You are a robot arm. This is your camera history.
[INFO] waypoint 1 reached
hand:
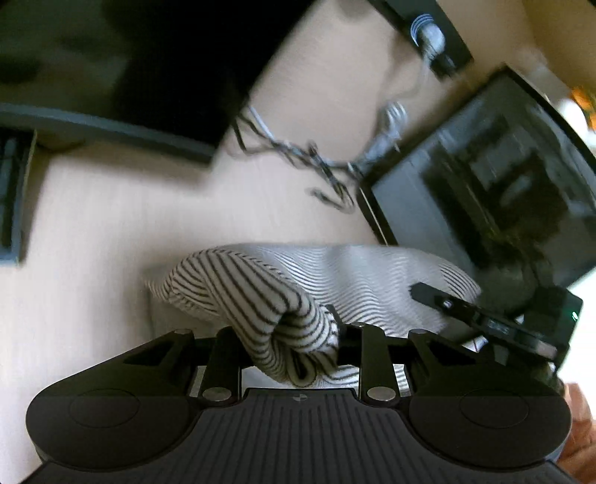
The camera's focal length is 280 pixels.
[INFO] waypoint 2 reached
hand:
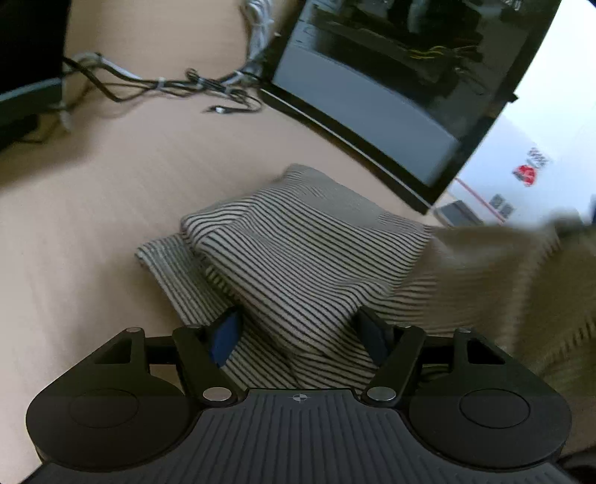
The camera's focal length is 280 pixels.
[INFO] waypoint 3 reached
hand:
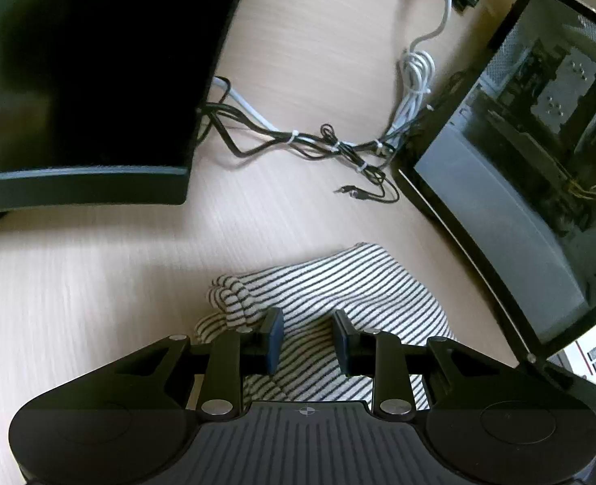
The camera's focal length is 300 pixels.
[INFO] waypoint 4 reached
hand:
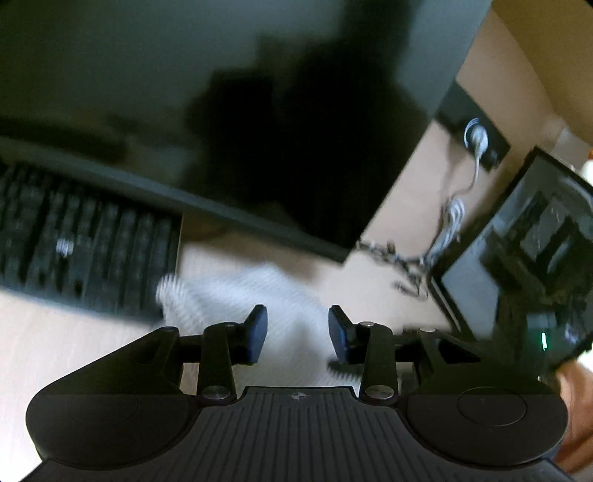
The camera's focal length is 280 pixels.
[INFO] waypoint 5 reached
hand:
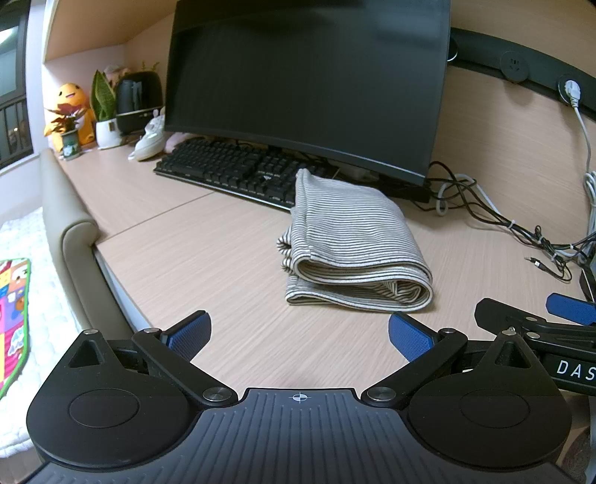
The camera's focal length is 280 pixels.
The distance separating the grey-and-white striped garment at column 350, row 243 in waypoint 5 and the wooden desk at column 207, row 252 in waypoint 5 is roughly 18.8 centimeters.
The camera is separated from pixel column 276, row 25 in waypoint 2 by 37.7 centimeters.
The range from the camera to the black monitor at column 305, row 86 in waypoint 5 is 40.8 centimeters.
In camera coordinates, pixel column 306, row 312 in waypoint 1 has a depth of 9.3 centimeters.
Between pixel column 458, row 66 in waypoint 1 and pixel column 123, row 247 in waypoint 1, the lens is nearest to pixel column 123, row 247 in waypoint 1.
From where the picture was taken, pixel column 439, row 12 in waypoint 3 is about 29.4 centimeters away.
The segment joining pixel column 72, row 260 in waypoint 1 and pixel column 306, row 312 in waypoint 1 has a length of 20.1 centimeters.
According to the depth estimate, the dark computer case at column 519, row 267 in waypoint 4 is 40.4 centimeters from the camera.
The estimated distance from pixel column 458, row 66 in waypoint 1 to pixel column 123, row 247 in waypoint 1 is 57.6 centimeters.
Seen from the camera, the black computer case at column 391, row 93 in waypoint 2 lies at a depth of 33.3 centimeters.
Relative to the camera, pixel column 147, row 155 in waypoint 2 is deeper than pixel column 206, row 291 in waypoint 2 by 9.6 centimeters.
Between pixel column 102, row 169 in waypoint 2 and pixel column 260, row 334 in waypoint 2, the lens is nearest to pixel column 260, row 334 in waypoint 2.
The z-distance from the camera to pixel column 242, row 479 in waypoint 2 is 3.4 centimeters.
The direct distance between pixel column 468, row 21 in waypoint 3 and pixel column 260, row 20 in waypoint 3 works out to 32.8 centimeters.
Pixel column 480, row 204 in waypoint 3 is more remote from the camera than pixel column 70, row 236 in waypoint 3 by 17.6 centimeters.
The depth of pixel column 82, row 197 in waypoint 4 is 19.6 centimeters.
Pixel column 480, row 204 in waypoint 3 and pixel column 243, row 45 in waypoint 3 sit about 34.7 centimeters from each other.
